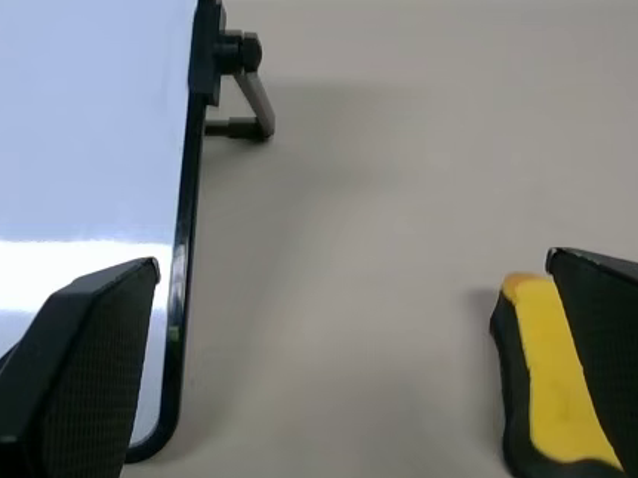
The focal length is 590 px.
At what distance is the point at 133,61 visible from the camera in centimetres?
19.4

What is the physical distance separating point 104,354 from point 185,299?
10.1 cm

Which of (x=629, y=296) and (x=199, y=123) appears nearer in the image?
(x=629, y=296)

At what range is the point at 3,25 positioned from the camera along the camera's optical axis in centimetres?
19.6

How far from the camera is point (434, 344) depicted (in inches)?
8.68

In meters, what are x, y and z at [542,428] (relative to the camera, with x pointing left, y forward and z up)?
(-0.069, 0.185, -0.059)

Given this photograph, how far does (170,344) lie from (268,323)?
54 mm

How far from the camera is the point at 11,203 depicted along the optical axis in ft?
0.599

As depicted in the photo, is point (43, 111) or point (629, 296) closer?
point (629, 296)

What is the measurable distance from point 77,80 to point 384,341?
5.60 inches

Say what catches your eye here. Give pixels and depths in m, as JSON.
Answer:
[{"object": "eraser", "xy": [549, 372], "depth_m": 0.199}]

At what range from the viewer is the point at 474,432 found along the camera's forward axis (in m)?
0.196

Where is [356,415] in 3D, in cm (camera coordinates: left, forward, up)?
(-1.2, 19.7, -5.9)

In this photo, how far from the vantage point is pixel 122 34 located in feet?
0.643

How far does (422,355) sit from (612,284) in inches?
5.34

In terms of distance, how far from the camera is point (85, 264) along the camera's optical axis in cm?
17.8

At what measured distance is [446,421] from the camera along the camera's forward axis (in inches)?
7.80
